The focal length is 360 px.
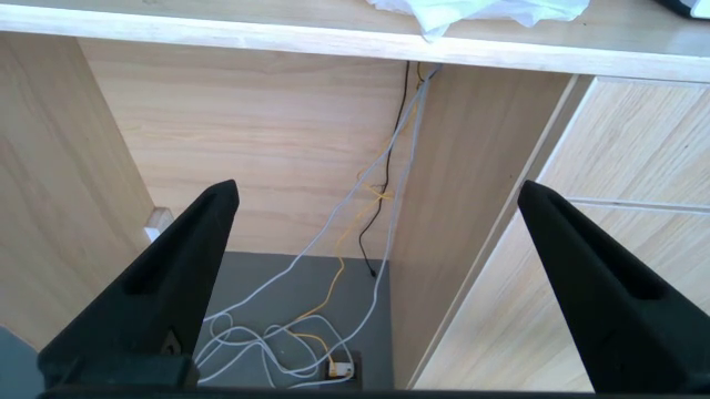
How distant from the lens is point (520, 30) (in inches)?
10.12

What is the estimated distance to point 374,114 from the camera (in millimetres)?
855

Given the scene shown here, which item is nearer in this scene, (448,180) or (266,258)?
(448,180)

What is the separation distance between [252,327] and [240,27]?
0.986 metres

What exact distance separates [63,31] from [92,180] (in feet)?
2.285

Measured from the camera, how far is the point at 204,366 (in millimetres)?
1038

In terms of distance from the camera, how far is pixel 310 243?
120.6 centimetres

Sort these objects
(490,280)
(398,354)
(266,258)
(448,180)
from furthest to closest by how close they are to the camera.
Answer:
(266,258) → (398,354) → (448,180) → (490,280)

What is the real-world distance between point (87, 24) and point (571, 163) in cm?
37.9

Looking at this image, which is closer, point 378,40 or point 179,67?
point 378,40

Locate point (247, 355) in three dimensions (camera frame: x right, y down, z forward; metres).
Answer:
(-0.296, 0.408, 1.038)

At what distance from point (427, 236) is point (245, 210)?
0.605 m

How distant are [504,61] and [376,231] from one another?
894 mm

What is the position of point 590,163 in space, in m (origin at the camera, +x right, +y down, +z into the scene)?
(0.200, -0.038, 0.318)

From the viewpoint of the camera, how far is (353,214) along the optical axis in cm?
109.7

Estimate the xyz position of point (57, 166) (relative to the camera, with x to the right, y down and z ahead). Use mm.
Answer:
(-582, -81, 733)

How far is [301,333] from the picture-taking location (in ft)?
3.545

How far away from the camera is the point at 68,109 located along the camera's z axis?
0.753 m

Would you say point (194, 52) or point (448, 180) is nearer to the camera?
point (448, 180)

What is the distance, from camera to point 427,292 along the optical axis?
28.22 inches

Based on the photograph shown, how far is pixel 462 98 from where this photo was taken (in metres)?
0.575

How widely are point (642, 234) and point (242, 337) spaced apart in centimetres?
98.0

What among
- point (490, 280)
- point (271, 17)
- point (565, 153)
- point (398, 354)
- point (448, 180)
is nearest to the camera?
point (271, 17)
